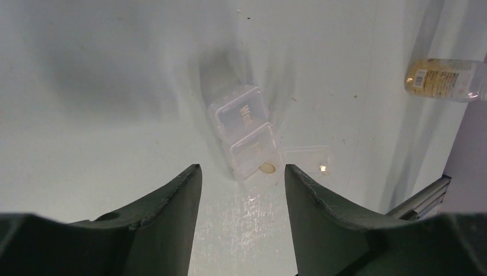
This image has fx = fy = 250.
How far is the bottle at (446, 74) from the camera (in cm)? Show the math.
True size ≈ 4.9 cm
Opposite edges: (445, 99), (447, 59)
Size in the image = √((447 - 445)² + (99 - 59)²) = 40 px
Depth = focal length · true size / size in the image = 250 · 4.9 / 40 = 30.6 cm
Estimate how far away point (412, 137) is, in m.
0.420
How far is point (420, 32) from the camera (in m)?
0.320
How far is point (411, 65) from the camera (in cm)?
33.5
